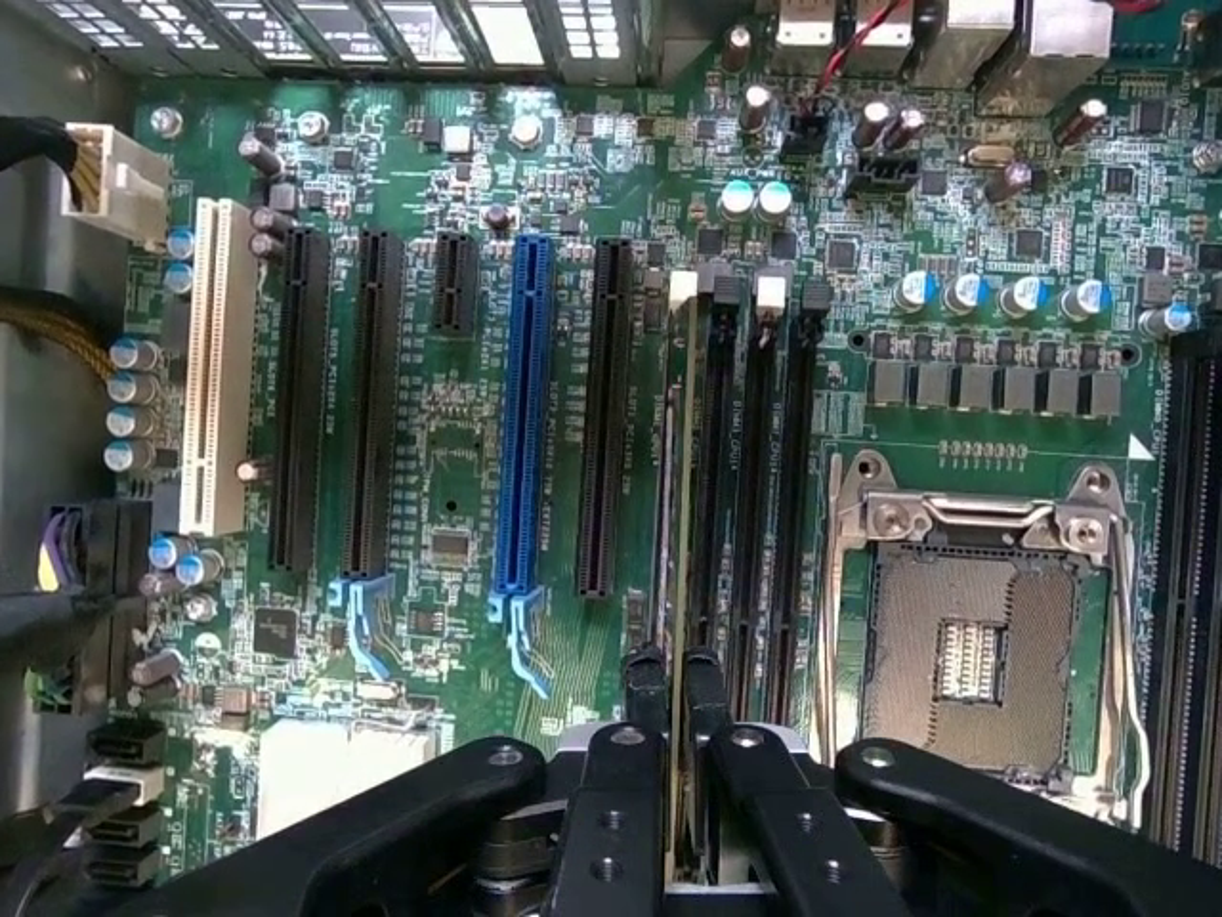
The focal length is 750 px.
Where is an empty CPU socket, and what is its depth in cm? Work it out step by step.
Pixel: (976, 639)
Endpoints: (823, 607), (1109, 626)
Span in pixels = √((1109 − 823)² + (626 − 607)²) = 287 px
True span ≈ 7.1 cm
Distance from the camera = focal length × true span ÷ span in pixels = 750 × 7.1 ÷ 287 = 18.6 cm
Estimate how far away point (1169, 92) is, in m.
0.184
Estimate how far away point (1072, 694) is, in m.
0.186
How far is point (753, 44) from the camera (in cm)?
18.8
